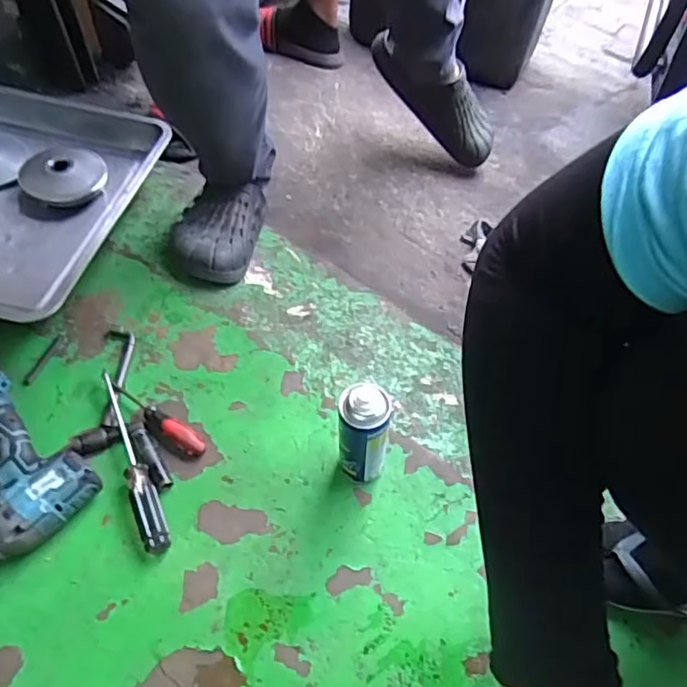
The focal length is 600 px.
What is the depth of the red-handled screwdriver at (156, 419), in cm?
70.4
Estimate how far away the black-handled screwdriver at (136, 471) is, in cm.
68.4
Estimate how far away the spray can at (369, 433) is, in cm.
63.7
